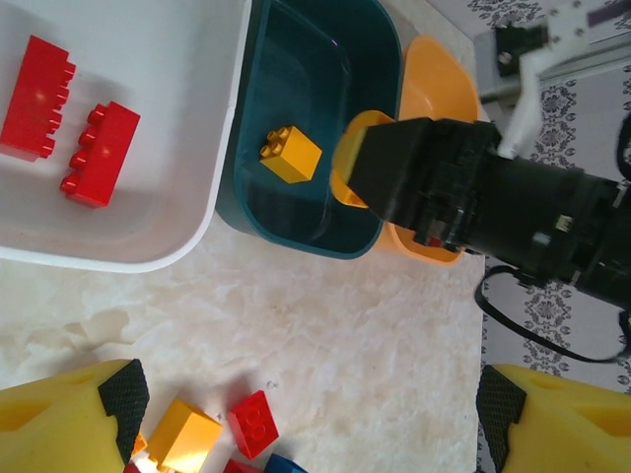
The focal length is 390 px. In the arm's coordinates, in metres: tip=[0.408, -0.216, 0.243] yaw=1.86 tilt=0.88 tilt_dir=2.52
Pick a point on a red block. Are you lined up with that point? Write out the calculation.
Red block: pixel (105, 140)
Going straight down, the gripper lands at: (78, 299)
Offset right in the picture ≈ 0.004 m
Offset up in the picture ≈ 0.100 m
Picture right, in the arm's axes = (cos(yaw), sin(yaw)) = (cos(1.86), sin(1.86)) = (-0.285, 0.958)
Picture up, in the arm's axes = (-sin(yaw), cos(yaw)) = (-0.958, -0.285)
Move = offset right × picture right + offset up × picture up = 0.004 × (-0.285, 0.958) + 0.100 × (-0.958, -0.285) = (-0.097, -0.025) m
Target = tip + move = (0.408, -0.216) + (-0.097, -0.025) = (0.311, -0.241) m
Length of the move = √((-0.097)² + (-0.025)²) = 0.100 m
Lined up (within 0.02 m)? 0.100 ≥ 0.02, so no
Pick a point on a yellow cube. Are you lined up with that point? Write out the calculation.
Yellow cube: pixel (290, 155)
Going straight down, the gripper lands at: (78, 299)
Offset right in the picture ≈ 0.148 m
Offset up in the picture ≈ 0.116 m
Picture right, in the arm's axes = (cos(yaw), sin(yaw)) = (cos(1.86), sin(1.86)) = (-0.285, 0.958)
Picture up, in the arm's axes = (-sin(yaw), cos(yaw)) = (-0.958, -0.285)
Move = offset right × picture right + offset up × picture up = 0.148 × (-0.285, 0.958) + 0.116 × (-0.958, -0.285) = (-0.153, 0.109) m
Target = tip + move = (0.408, -0.216) + (-0.153, 0.109) = (0.255, -0.107) m
Length of the move = √((-0.153)² + 0.109²) = 0.188 m
Lined up (within 0.02 m)? 0.188 ≥ 0.02, so no
